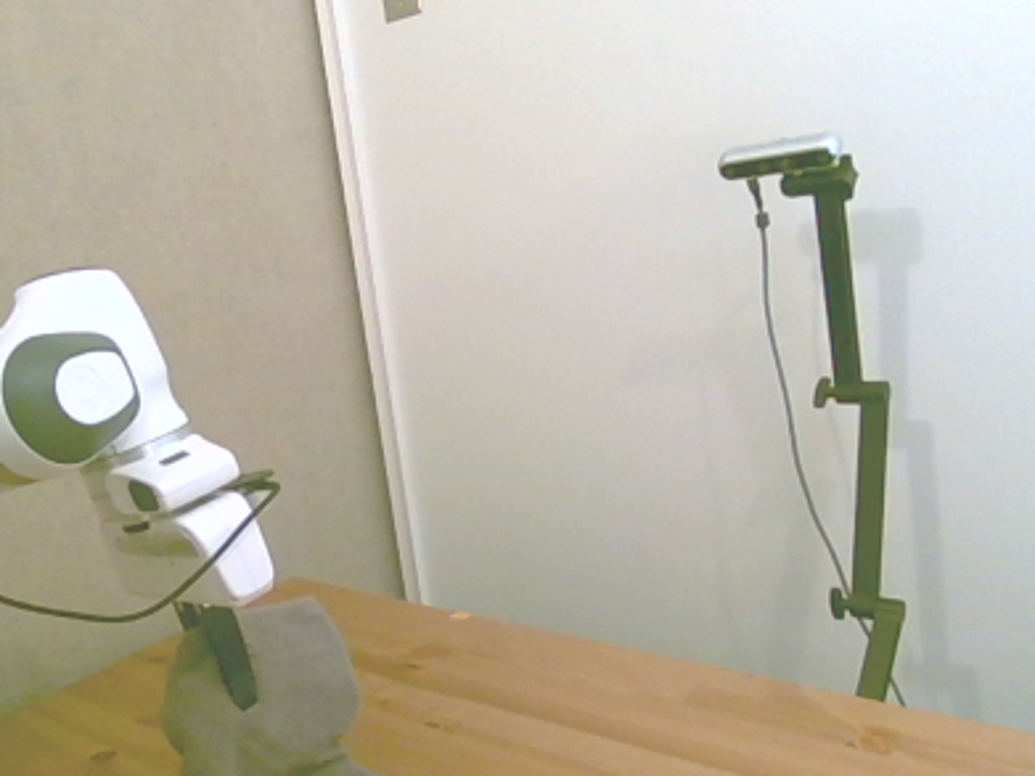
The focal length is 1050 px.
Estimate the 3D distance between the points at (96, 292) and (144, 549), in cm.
20.3
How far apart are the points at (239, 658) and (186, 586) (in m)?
0.077
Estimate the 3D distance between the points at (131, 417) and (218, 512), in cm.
8.7
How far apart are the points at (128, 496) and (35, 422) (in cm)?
11.1
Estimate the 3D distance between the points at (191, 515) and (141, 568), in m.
0.141
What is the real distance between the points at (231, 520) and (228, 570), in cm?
3.5
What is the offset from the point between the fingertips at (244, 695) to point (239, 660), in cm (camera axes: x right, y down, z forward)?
-0.1, -3.0, -1.7
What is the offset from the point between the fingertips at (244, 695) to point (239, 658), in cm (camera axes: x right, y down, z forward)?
-0.1, -3.2, -1.7
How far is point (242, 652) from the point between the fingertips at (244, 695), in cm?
4.0
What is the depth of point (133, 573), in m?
0.847
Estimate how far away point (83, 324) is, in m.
0.709
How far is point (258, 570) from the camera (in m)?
0.732
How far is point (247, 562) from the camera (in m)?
0.727
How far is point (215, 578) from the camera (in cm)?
73.5
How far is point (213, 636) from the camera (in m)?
0.801
